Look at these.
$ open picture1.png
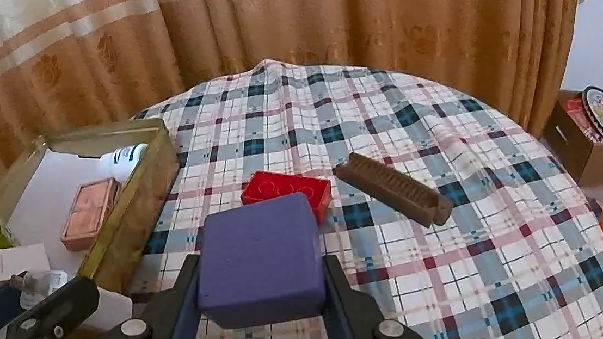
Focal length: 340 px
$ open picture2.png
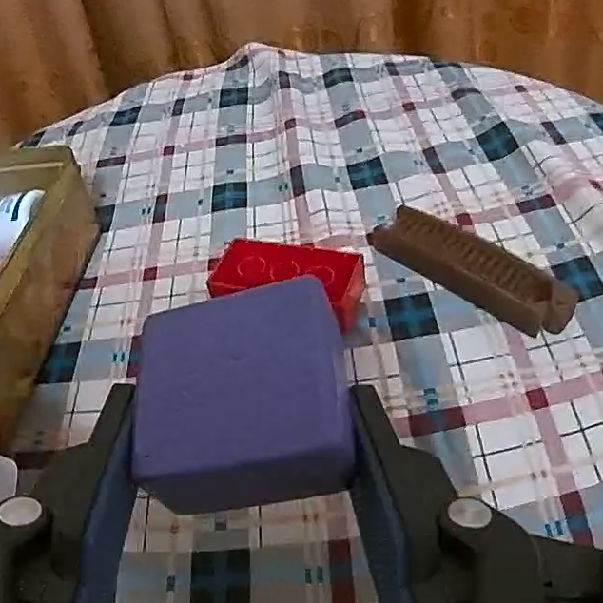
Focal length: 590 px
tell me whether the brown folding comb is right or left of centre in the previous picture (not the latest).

Right

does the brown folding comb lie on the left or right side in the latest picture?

Right

